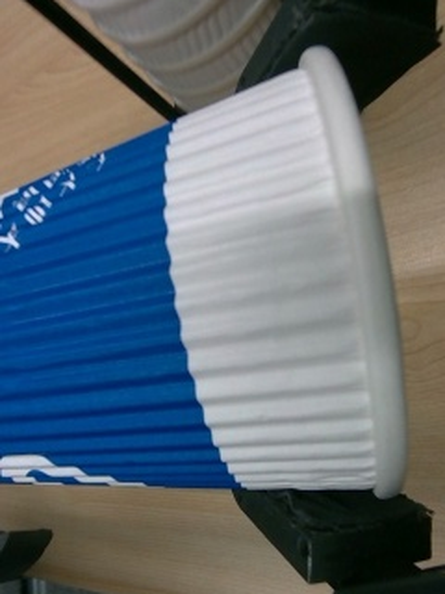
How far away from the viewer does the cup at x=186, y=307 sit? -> Looks like 5.1 centimeters.
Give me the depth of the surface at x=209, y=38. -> 13.5 centimeters.
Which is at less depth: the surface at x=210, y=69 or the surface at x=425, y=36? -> It's the surface at x=425, y=36.
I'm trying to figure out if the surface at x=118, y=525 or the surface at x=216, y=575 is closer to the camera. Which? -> Closer: the surface at x=216, y=575
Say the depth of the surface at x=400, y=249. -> 17.1 centimeters.
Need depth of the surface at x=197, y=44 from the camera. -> The depth is 13.7 centimeters.
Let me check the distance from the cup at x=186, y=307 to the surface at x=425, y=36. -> 6.2 centimeters or so.
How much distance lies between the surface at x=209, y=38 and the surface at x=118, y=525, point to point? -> I'd say 23.9 centimeters.
